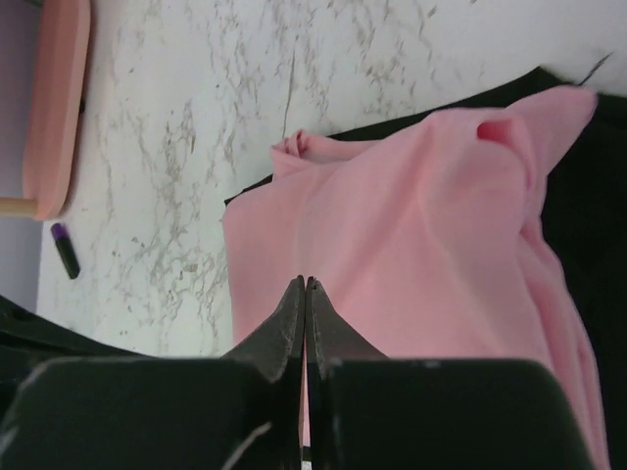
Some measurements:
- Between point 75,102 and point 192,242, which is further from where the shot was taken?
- Point 75,102.
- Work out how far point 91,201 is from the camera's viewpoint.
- 580 millimeters.
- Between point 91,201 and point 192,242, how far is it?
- 269 millimeters.
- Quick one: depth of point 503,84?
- 230 millimeters.
